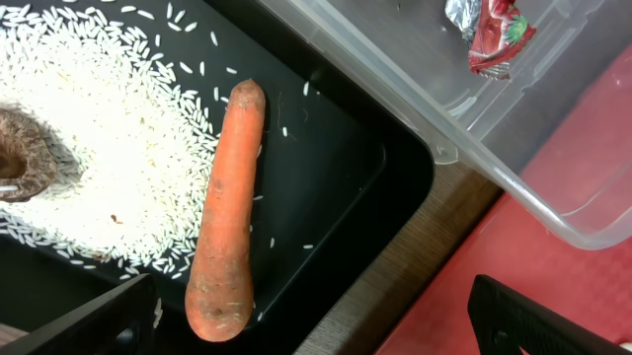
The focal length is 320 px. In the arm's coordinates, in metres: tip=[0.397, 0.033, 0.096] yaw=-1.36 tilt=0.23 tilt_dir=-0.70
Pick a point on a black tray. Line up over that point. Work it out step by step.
Black tray: at (346, 173)
Spot straight below the gripper: (284, 181)
Error right in the image ≈ 0.038 m
Error up in the image ≈ 0.003 m
Image right, in the arm's axes = (cos(yaw), sin(yaw)) = (cos(-1.36), sin(-1.36)) = (0.209, -0.978)
Image up, in the arm's axes = (-sin(yaw), cos(yaw)) = (0.978, 0.209)
Move = error right × image right + error up × image up = 0.038 × (0.209, -0.978) + 0.003 × (0.978, 0.209) = (0.011, -0.037) m
New position = tip + move = (0.397, 0.033) + (0.011, -0.037) = (0.408, -0.004) m
Length of the move = √(0.011² + (-0.037)²) = 0.039 m
Lined up already (within 0.02 m)? 0.039 ≥ 0.02, so no
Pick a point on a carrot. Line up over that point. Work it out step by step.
Carrot: at (218, 301)
Spot straight below the gripper: (284, 181)
Error right in the image ≈ -0.039 m
Error up in the image ≈ -0.054 m
Image right, in the arm's axes = (cos(yaw), sin(yaw)) = (cos(-1.36), sin(-1.36)) = (0.209, -0.978)
Image up, in the arm's axes = (-sin(yaw), cos(yaw)) = (0.978, 0.209)
Move = error right × image right + error up × image up = -0.039 × (0.209, -0.978) + (-0.054) × (0.978, 0.209) = (-0.061, 0.027) m
New position = tip + move = (0.397, 0.033) + (-0.061, 0.027) = (0.336, 0.060) m
Length of the move = √((-0.061)² + 0.027²) = 0.067 m
Lined up already (within 0.02 m)? 0.067 ≥ 0.02, so no
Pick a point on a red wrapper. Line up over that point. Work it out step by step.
Red wrapper: at (506, 31)
Spot straight below the gripper: (284, 181)
Error right in the image ≈ 0.109 m
Error up in the image ≈ 0.083 m
Image right, in the arm's axes = (cos(yaw), sin(yaw)) = (cos(-1.36), sin(-1.36)) = (0.209, -0.978)
Image up, in the arm's axes = (-sin(yaw), cos(yaw)) = (0.978, 0.209)
Move = error right × image right + error up × image up = 0.109 × (0.209, -0.978) + 0.083 × (0.978, 0.209) = (0.104, -0.089) m
New position = tip + move = (0.397, 0.033) + (0.104, -0.089) = (0.501, -0.056) m
Length of the move = √(0.104² + (-0.089)²) = 0.137 m
Lined up already (within 0.02 m)? 0.137 ≥ 0.02, so no
